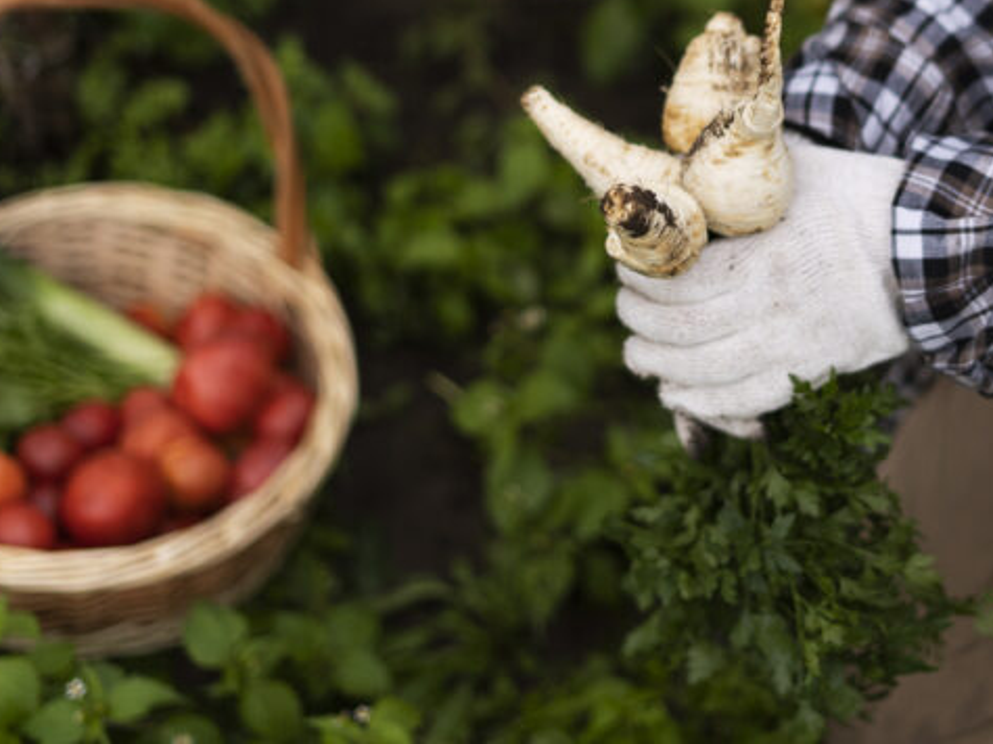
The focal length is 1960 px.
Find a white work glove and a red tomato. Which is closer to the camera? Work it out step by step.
White work glove: pixel (774, 299), depth ≈ 88.4 cm
Red tomato: pixel (113, 500), depth ≈ 115.6 cm
Compare the depths: 88.4 < 115.6
Closer: white work glove
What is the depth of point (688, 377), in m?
0.893
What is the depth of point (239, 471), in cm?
122.6
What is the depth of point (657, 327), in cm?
89.3
